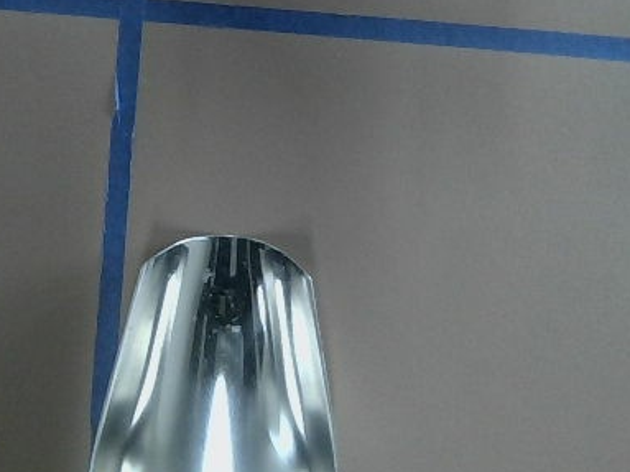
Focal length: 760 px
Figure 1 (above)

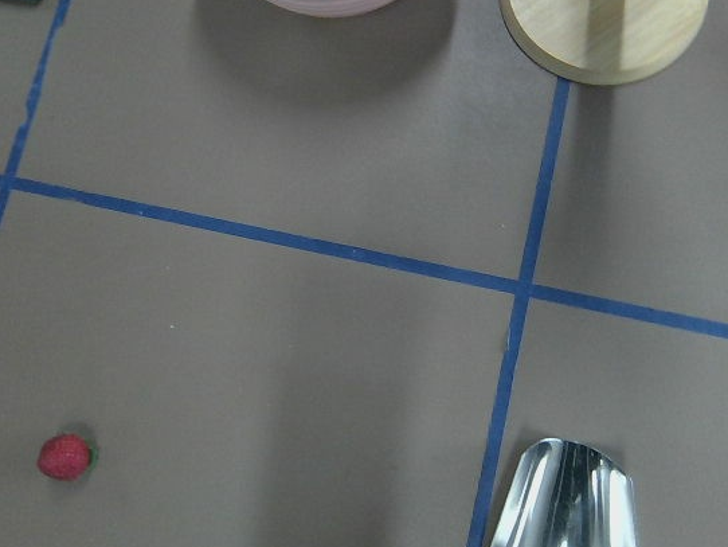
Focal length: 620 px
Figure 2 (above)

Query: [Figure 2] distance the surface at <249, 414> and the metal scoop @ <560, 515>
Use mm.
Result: 219
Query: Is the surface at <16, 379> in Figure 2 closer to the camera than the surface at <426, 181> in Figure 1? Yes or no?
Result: No
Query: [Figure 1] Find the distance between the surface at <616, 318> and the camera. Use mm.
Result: 350
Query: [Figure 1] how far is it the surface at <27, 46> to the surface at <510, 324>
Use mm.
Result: 243
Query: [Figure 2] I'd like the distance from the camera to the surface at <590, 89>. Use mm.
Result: 448
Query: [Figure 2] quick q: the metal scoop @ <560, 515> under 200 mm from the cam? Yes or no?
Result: No
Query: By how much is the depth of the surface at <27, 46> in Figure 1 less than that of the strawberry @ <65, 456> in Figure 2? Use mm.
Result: 114
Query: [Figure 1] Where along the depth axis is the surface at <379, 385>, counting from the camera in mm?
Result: 341
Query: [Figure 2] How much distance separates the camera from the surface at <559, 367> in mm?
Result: 422
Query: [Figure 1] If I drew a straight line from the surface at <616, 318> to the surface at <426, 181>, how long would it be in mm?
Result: 104
